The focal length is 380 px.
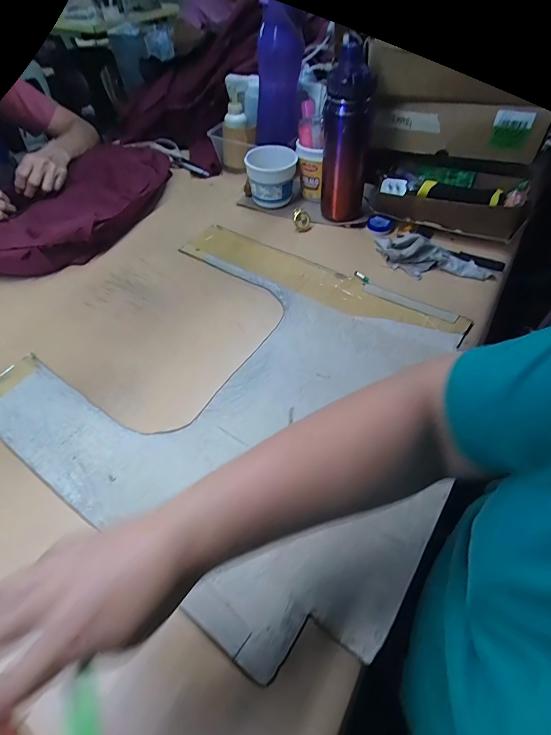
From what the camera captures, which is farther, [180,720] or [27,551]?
[27,551]

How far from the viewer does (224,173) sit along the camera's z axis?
2.599ft

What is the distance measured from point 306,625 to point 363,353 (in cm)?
29.9

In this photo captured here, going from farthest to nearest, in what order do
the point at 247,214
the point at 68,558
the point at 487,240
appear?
the point at 247,214
the point at 487,240
the point at 68,558

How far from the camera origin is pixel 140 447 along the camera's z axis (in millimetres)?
415

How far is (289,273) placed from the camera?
59.8 centimetres

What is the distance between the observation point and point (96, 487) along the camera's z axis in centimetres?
39.1

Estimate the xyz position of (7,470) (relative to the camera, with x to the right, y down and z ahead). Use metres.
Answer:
(-0.287, 0.110, 0.406)

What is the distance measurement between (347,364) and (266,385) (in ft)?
0.344

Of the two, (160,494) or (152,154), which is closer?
(160,494)

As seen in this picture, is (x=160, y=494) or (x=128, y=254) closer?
(x=160, y=494)

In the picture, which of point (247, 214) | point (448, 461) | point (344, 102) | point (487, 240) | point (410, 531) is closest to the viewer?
point (448, 461)

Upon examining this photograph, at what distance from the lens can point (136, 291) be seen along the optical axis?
57.9cm

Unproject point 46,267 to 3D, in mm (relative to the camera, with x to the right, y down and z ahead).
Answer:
(-357, -156, 592)

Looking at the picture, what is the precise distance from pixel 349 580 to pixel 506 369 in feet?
0.751

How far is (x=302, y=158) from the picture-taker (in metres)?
0.662

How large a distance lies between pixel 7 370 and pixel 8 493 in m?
0.173

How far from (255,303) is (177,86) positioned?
0.624 metres

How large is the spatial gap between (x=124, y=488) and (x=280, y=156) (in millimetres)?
591

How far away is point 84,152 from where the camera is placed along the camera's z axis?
0.830m

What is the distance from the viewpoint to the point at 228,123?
73.6 cm

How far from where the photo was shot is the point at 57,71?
6.873 ft

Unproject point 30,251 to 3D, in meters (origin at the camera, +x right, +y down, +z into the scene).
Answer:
(-0.371, -0.175, 0.575)
